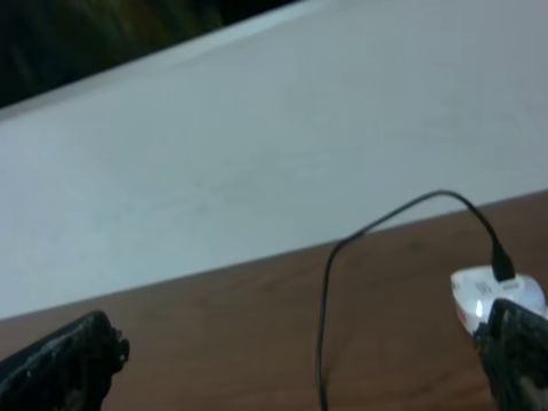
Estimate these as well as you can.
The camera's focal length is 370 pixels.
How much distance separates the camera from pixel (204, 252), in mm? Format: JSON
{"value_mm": 664}
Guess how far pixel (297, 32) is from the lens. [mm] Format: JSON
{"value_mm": 522}
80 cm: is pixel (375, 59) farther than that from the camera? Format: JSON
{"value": false}
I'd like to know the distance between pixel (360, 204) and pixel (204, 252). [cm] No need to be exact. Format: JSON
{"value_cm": 28}
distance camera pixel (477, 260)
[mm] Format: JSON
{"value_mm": 449}
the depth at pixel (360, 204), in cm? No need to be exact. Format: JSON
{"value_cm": 60}
